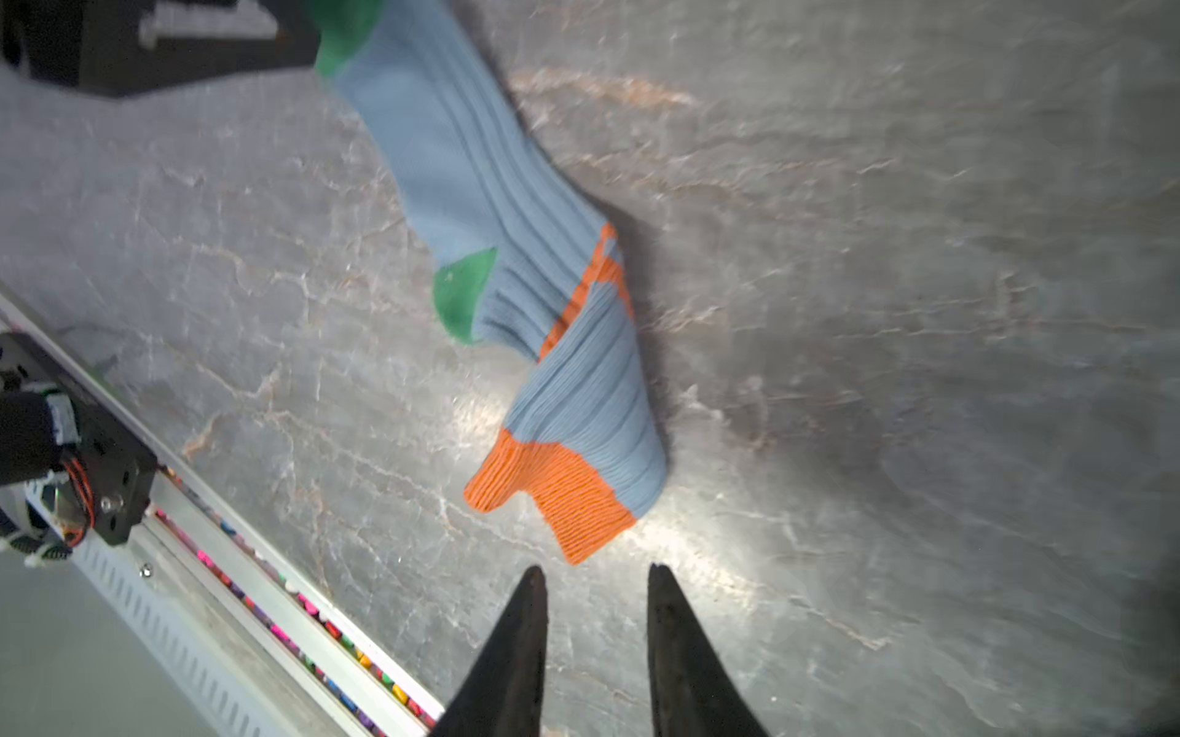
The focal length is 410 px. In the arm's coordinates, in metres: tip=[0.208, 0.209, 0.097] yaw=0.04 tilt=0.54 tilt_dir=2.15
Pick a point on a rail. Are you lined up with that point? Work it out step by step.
Rail: at (256, 574)
Spot straight below the gripper: (650, 492)
Gap right in the picture ≈ -0.249 m
Gap up in the picture ≈ -0.078 m
Picture right, in the arm's axes = (cos(yaw), sin(yaw)) = (cos(0.04), sin(0.04)) = (0.999, 0.040)
Picture up, in the arm's axes = (-sin(yaw), cos(yaw)) = (-0.040, 0.999)
Move = gap right × picture right + gap up × picture up = -0.249 × (0.999, 0.040) + (-0.078) × (-0.040, 0.999) = (-0.246, -0.088) m
Goal = tip + move = (0.208, 0.209) + (-0.246, -0.088) = (-0.038, 0.121) m
Length of the move = √((-0.246)² + (-0.088)²) = 0.261 m
Lined up (within 0.02 m)? 0.261 ≥ 0.02, so no
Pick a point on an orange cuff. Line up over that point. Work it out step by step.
Orange cuff: at (563, 492)
Spot straight below the gripper: (650, 492)
Gap right in the picture ≈ -0.037 m
Gap up in the picture ≈ -0.003 m
Picture right, in the arm's axes = (cos(yaw), sin(yaw)) = (cos(0.04), sin(0.04)) = (0.999, 0.040)
Picture up, in the arm's axes = (-sin(yaw), cos(yaw)) = (-0.040, 0.999)
Move = gap right × picture right + gap up × picture up = -0.037 × (0.999, 0.040) + (-0.003) × (-0.040, 0.999) = (-0.037, -0.004) m
Goal = tip + move = (0.208, 0.209) + (-0.037, -0.004) = (0.171, 0.205) m
Length of the move = √((-0.037)² + (-0.004)²) = 0.037 m
Already lined up (within 0.02 m)? 0.037 ≥ 0.02, so no
